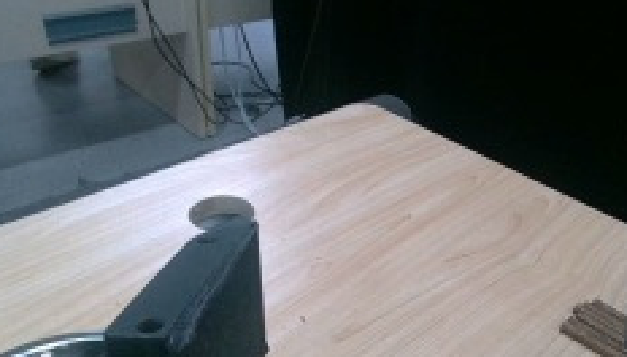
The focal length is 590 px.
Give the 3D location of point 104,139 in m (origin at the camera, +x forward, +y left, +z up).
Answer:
(1.761, 0.587, 0.107)

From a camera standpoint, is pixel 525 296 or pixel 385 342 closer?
pixel 385 342

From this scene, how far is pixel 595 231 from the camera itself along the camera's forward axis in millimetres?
464

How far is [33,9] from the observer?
4.559ft

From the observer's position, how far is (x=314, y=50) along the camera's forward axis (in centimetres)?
149.1

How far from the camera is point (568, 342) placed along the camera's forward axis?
0.356 metres

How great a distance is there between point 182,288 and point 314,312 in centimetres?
30.7

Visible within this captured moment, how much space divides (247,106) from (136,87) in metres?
0.377

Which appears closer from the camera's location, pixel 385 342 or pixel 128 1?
pixel 385 342

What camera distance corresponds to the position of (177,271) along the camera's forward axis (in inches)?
3.26

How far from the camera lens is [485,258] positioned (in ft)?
1.401

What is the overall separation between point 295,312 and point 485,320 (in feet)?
0.408

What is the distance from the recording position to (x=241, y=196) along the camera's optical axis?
491mm

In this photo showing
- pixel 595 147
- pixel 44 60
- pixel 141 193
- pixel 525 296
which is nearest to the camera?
pixel 525 296

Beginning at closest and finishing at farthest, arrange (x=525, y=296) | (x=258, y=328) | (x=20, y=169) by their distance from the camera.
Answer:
(x=258, y=328) < (x=525, y=296) < (x=20, y=169)

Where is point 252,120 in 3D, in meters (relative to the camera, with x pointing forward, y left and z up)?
(1.876, 0.181, 0.177)

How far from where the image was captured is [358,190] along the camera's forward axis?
1.648 ft

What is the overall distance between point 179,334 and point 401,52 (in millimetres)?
1618

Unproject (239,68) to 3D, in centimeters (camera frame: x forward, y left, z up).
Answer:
(207.6, 24.4, 36.9)

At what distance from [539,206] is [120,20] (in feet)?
4.202

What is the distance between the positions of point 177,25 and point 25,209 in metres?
0.589

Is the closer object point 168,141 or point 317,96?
point 317,96

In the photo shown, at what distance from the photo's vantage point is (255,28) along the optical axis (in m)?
2.036
